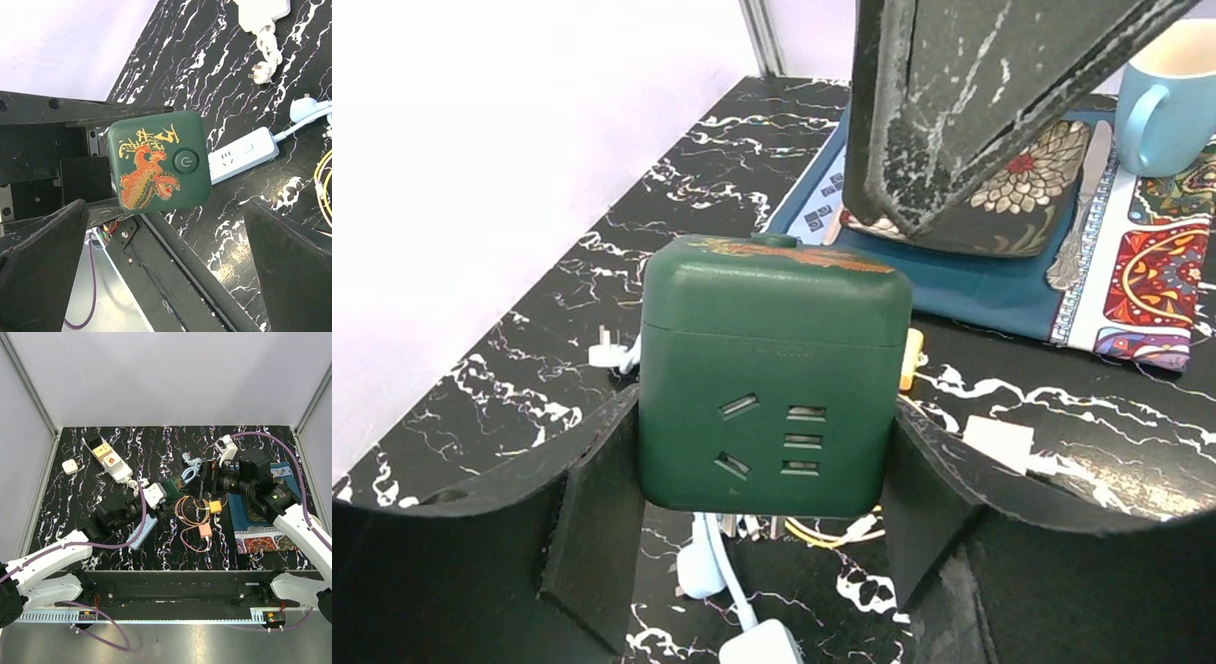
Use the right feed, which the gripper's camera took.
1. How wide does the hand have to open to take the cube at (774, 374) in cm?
5.4
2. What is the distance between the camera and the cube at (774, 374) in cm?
11.1
